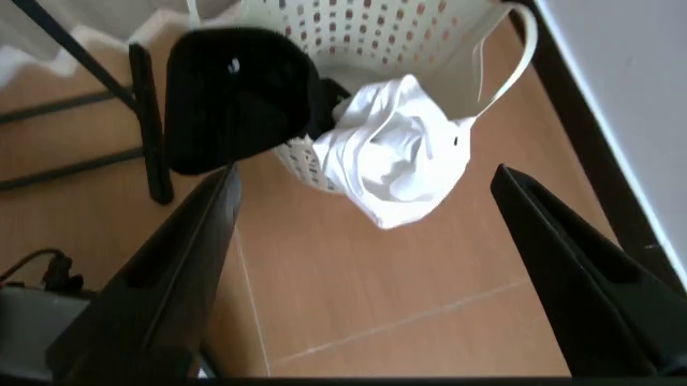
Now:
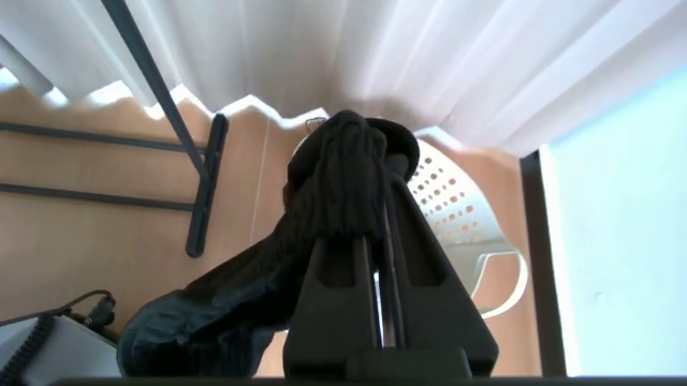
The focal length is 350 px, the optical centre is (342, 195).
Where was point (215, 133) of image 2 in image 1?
[135, 65]
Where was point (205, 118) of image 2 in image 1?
[121, 53]
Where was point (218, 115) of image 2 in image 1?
[132, 44]
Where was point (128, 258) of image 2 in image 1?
[94, 229]
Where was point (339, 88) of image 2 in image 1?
out of view
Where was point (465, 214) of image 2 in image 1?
[440, 17]
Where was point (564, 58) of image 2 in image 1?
out of view
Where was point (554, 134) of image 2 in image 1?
out of view
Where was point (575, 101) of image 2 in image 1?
out of view
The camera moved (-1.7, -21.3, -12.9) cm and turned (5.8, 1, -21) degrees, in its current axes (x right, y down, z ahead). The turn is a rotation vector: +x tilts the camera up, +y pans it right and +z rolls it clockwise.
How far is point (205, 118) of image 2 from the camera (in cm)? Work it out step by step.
Same point in image 1: (121, 53)
Lens distortion: small
Without the rotation = (121, 53) rotated by (-5.8, -1, 21) degrees = (180, 24)
Disparity in y = 24 - 118 = -94 px
Pixels from centre = 24 - 195 = -171 px
Depth = (focal length · move down - pixels from centre · move ahead) / disparity = (350 · (-21.3) - (-171) · (-12.9)) / (-94) = (-7455 - 2205.9) / (-94) = -9660.9 / (-94) = 102.8 cm
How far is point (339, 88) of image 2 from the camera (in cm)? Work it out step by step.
Same point in image 1: out of view, so can't triangulate
Depth by eye ≈ 90.4 cm
